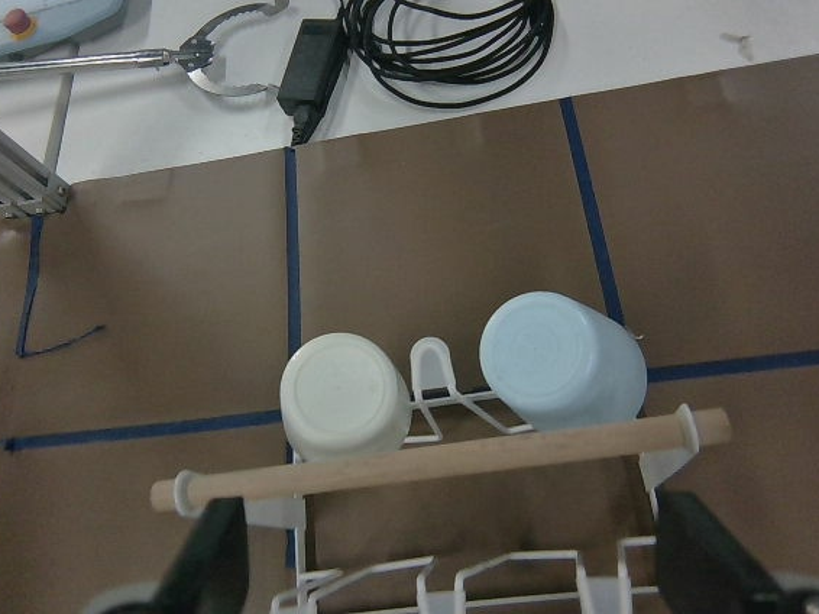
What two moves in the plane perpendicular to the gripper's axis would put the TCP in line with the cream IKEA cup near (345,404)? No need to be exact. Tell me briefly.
You'd move 4 cm to the left and 3 cm down.
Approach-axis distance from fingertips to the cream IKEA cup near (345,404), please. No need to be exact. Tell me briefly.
Still 16 cm.
